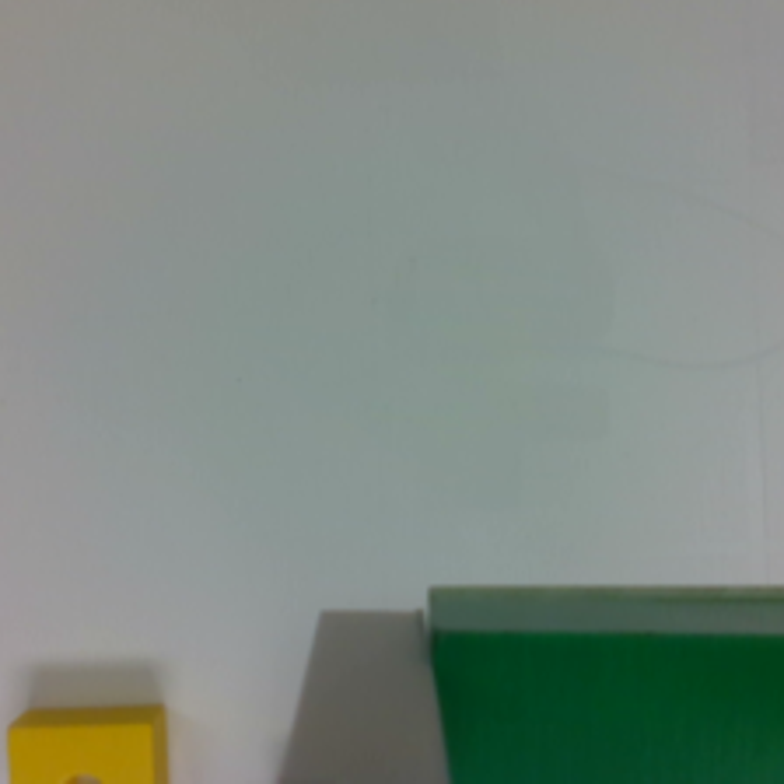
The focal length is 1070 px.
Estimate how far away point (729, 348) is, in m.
0.380
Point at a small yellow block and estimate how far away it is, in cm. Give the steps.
Position in the image: (57, 743)
Edge pixels: (8, 745), (166, 745)
Size in the image = 166 − 8 = 158 px
Real size ≈ 5.3 cm
Depth = focal length × real size ÷ size in the image = 1070 × 5.3 ÷ 158 = 35.9 cm
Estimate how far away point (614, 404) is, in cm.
38.1
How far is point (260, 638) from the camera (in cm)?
38.4
